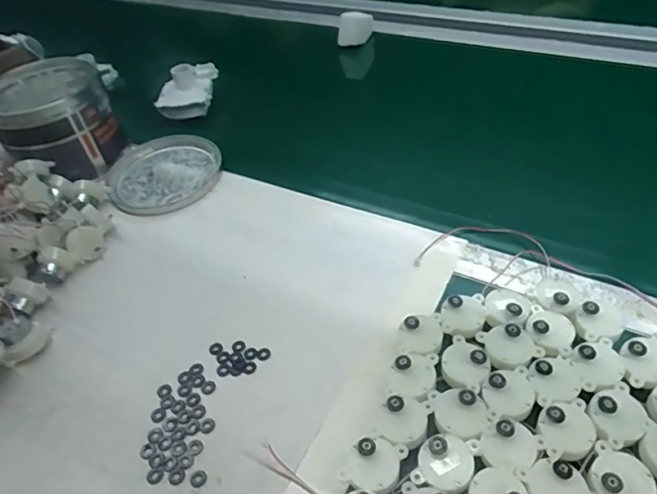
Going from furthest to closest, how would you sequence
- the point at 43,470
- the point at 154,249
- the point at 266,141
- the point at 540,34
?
the point at 266,141 → the point at 540,34 → the point at 154,249 → the point at 43,470

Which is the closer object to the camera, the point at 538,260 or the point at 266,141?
the point at 538,260

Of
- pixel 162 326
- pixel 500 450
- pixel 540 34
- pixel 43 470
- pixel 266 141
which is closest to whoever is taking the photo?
pixel 500 450

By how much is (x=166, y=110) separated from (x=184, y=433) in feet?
1.42

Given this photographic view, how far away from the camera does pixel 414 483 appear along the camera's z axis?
28.9 centimetres

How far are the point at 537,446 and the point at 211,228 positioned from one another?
1.124 feet

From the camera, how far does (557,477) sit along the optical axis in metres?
0.28

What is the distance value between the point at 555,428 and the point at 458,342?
8.1 cm

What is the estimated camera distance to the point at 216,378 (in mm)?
378

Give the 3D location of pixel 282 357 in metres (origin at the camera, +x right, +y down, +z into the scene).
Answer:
(-0.036, 0.087, 0.387)

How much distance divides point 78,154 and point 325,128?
43.3 cm

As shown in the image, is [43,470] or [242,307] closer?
[43,470]

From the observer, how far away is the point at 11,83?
0.57 m

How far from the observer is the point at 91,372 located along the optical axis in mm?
391

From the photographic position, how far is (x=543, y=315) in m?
0.36

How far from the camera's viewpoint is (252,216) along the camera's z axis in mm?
496

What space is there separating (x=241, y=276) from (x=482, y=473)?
256mm

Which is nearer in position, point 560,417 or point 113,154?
point 560,417

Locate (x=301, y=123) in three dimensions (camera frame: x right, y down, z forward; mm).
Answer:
(-46, -209, 836)

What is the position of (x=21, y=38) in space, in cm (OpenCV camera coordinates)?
(-47.1, -31.9, 75.9)

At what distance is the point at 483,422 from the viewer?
1.005 ft

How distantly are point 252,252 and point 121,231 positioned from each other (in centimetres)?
15.2

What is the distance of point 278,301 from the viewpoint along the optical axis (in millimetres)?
426
